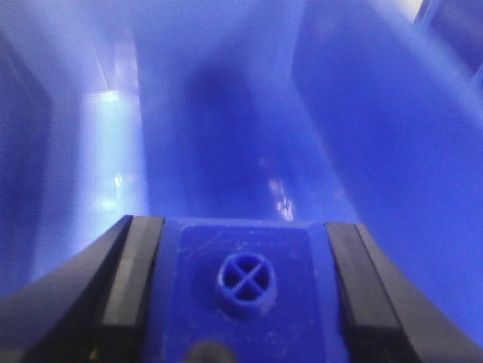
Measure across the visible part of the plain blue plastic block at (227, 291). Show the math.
Actual size: about 3.8 cm
Edges: (153, 291), (336, 291)
Apparent size = 336 - 153 = 183 px
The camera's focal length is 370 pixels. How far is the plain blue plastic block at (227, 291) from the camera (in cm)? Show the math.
Distance from the camera = focal length * actual size / apparent size = 370 * 3.8 / 183 = 7.7 cm
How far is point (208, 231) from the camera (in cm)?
8.7
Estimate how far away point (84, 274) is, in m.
0.076
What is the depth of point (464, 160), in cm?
20.8
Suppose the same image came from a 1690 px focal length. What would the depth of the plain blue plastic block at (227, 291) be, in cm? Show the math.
Distance from the camera = focal length * actual size / apparent size = 1690 * 3.8 / 183 = 35.1 cm
